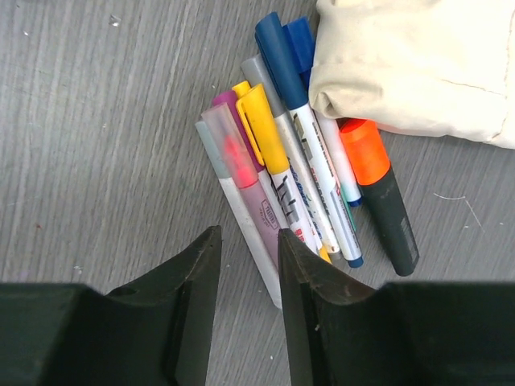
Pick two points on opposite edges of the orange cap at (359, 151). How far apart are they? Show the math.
Real size ≈ 2.0 cm
Endpoints: (347, 156), (382, 143)
Size in pixels = sqrt((382 - 347)^2 + (156 - 143)^2) = 37 px
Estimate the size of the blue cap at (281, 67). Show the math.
Real size ≈ 4.1 cm
Endpoints: (263, 19), (296, 108)
Size in pixels = sqrt((296 - 263)^2 + (108 - 19)^2) = 95 px
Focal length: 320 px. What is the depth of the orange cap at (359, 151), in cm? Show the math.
Depth = focal length * real size / size in pixels = 320 * 2.0 / 37 = 17.3 cm
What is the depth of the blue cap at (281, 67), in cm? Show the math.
Depth = focal length * real size / size in pixels = 320 * 4.1 / 95 = 13.8 cm
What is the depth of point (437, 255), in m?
0.226
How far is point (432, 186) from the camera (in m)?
0.210
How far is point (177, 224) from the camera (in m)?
0.166
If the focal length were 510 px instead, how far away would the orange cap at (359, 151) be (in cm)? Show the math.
Depth = focal length * real size / size in pixels = 510 * 2.0 / 37 = 27.6 cm
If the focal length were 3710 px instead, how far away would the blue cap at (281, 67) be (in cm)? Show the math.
Depth = focal length * real size / size in pixels = 3710 * 4.1 / 95 = 160.1 cm
